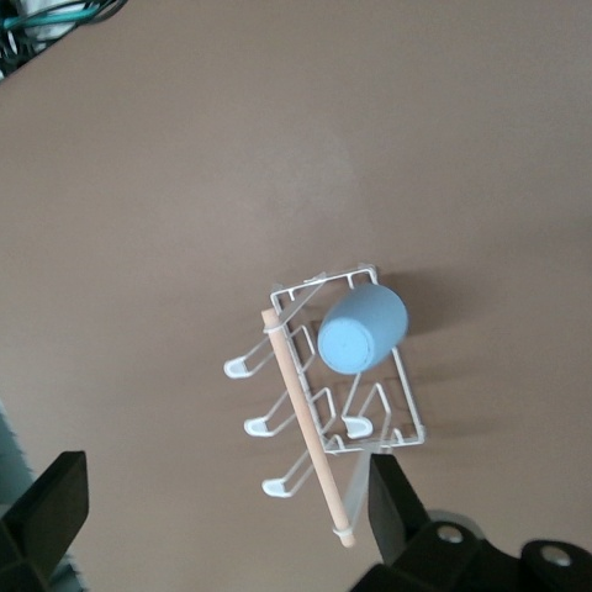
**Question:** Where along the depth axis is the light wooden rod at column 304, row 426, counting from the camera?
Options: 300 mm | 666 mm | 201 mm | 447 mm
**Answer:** 447 mm

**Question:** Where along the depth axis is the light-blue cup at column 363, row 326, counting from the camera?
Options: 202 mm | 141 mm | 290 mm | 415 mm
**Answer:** 415 mm

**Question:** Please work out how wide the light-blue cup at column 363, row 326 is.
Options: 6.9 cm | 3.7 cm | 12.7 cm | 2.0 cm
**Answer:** 6.9 cm

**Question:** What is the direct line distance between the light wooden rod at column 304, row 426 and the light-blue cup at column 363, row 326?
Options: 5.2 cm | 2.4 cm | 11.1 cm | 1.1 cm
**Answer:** 11.1 cm

